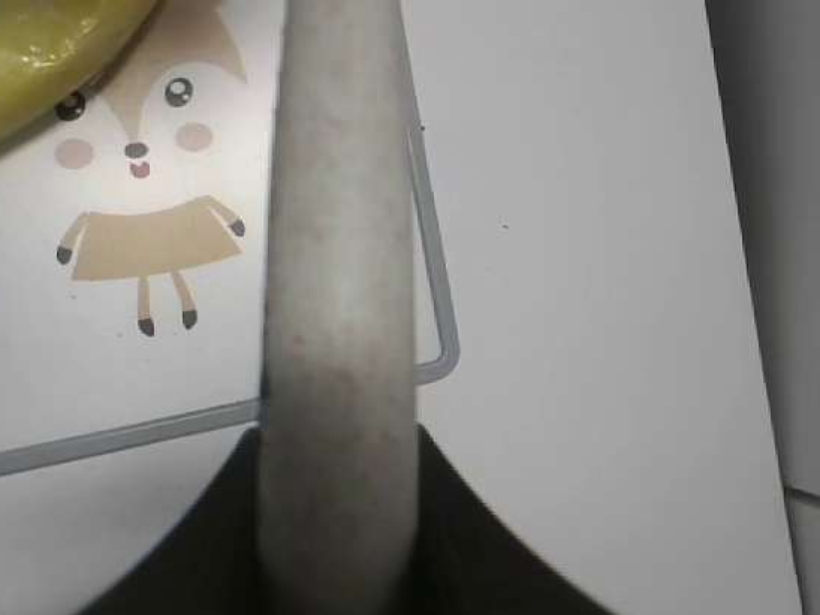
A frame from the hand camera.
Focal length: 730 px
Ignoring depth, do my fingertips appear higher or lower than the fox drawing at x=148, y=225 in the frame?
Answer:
lower
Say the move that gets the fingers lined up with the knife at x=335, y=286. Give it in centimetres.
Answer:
left by 0.0 and up by 4.4
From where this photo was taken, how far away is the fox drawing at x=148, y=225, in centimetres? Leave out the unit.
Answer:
27.1
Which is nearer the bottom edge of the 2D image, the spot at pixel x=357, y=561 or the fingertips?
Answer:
the spot at pixel x=357, y=561
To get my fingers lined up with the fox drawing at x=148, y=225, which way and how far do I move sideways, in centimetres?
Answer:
left by 6.6
